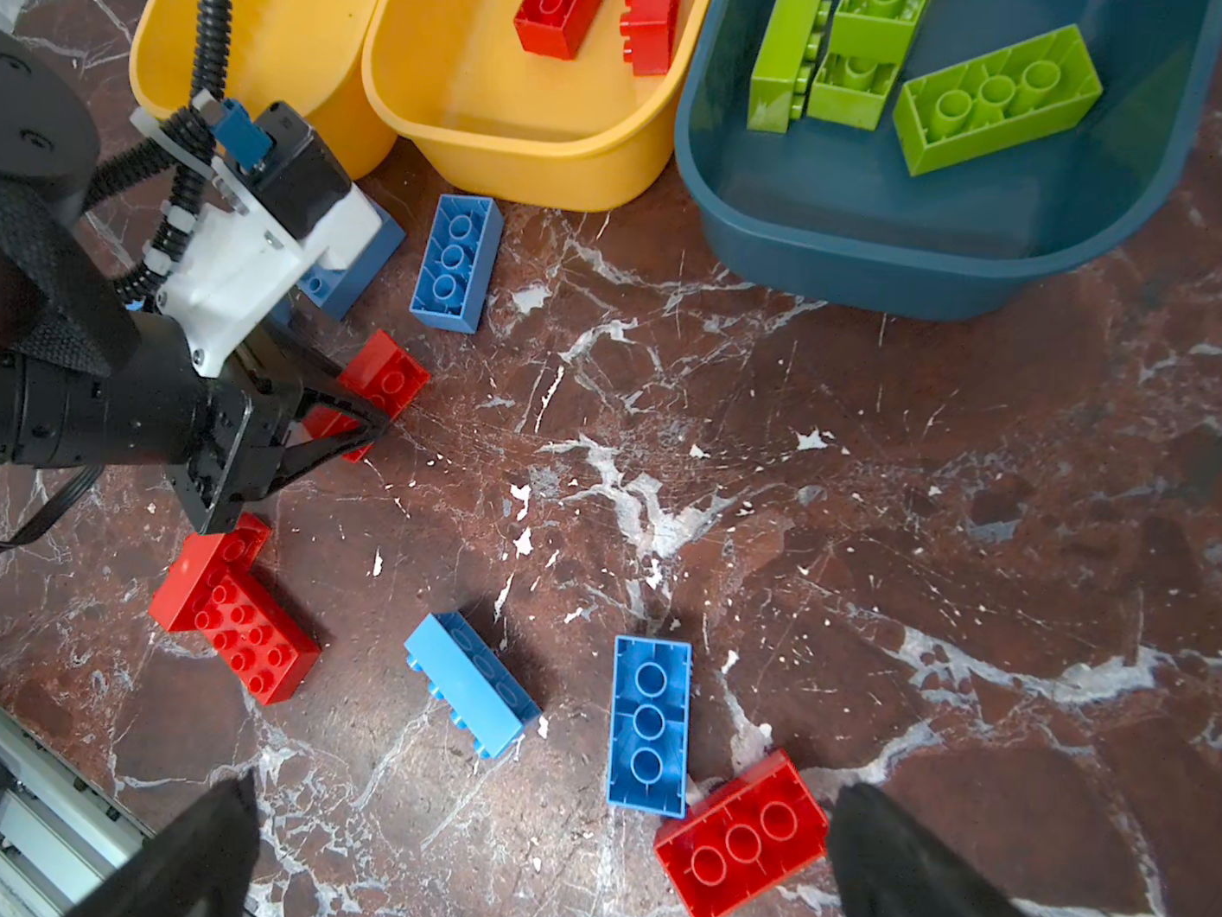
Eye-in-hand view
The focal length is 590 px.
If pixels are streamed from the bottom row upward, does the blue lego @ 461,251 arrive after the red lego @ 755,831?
yes
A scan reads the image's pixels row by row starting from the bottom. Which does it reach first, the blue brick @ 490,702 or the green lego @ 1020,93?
the blue brick
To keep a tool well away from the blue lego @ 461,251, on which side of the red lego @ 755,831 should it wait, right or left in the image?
right
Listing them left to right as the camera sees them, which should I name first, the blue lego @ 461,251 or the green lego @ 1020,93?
the blue lego
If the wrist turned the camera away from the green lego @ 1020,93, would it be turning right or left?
left
